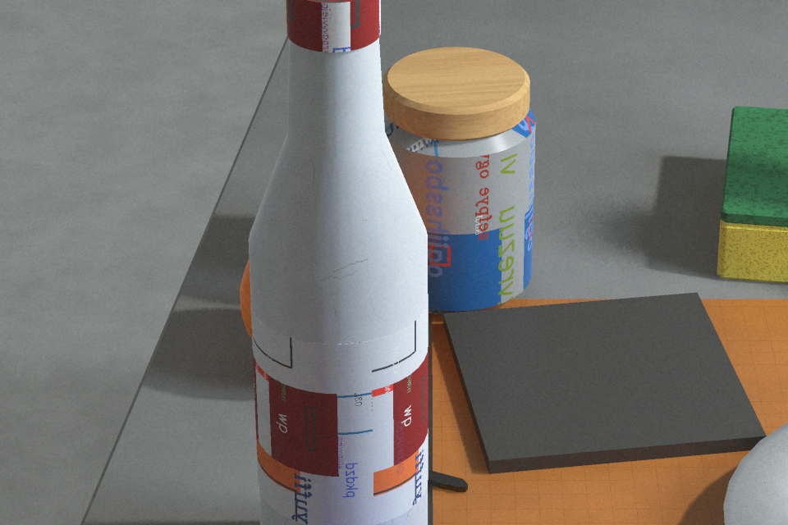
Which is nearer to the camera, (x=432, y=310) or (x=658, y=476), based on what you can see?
(x=658, y=476)

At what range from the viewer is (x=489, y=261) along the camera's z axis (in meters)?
1.06

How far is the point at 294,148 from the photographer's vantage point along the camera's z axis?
2.720ft

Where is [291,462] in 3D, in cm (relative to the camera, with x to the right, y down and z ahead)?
(-3.5, 6.8, 87.2)

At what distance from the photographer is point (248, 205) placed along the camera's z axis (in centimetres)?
116.0

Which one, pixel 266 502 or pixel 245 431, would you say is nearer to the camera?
pixel 266 502

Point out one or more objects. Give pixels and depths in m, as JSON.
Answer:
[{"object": "jar", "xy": [466, 170], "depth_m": 1.031}]

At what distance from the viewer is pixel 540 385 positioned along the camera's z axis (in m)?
1.01

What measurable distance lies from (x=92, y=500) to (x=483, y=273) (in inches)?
7.74

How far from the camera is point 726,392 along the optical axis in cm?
101.0

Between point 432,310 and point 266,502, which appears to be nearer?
point 266,502

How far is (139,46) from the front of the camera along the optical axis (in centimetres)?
327.1

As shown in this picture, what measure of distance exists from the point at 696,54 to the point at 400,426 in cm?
47.7

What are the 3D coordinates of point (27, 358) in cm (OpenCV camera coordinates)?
(-37.7, 9.8, 263.4)

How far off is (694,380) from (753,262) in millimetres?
94

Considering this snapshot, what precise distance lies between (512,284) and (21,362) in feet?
5.31

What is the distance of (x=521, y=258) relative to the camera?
1.07 m

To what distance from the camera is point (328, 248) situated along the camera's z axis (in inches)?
32.61
